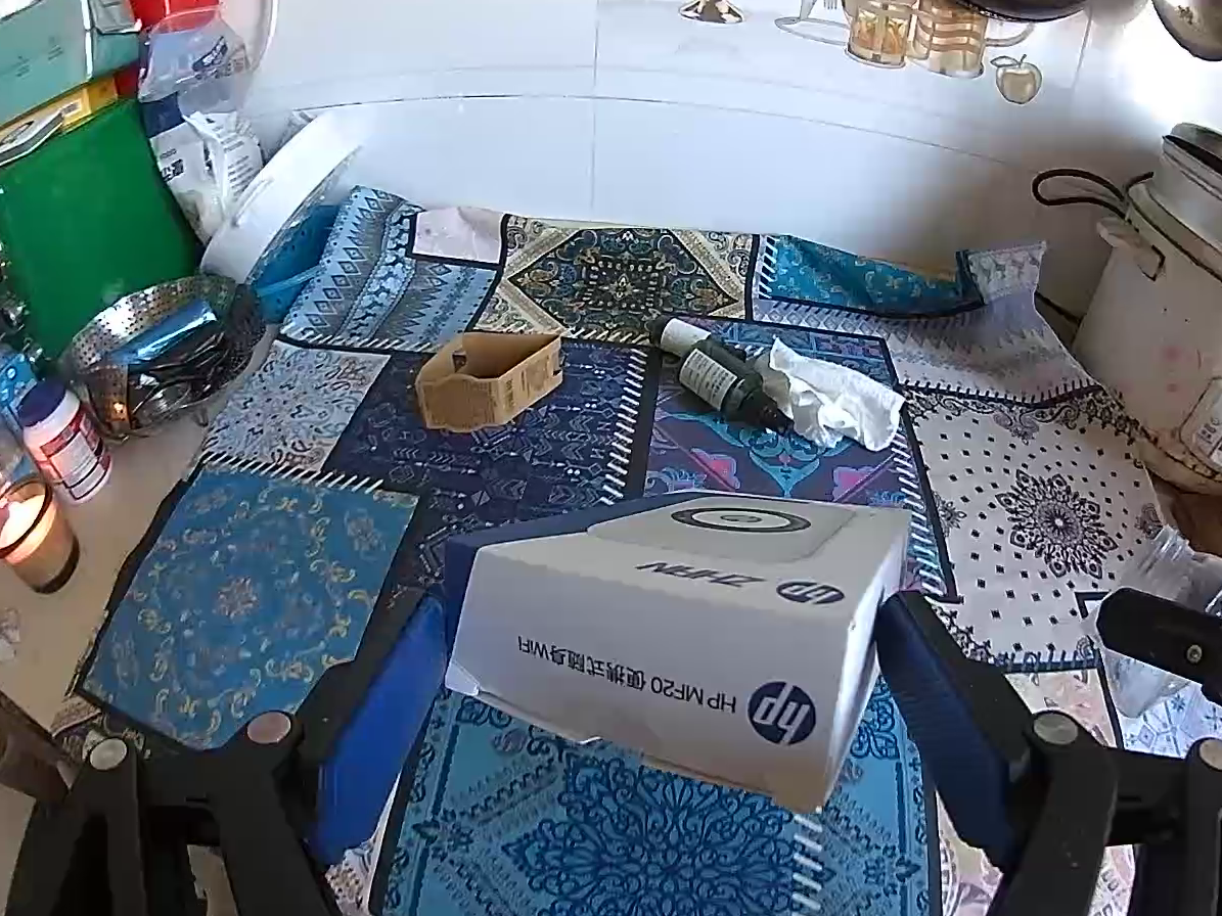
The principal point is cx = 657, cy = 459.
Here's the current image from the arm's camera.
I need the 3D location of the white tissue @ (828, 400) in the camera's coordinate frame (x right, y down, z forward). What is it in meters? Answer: (0.112, -0.023, 0.417)
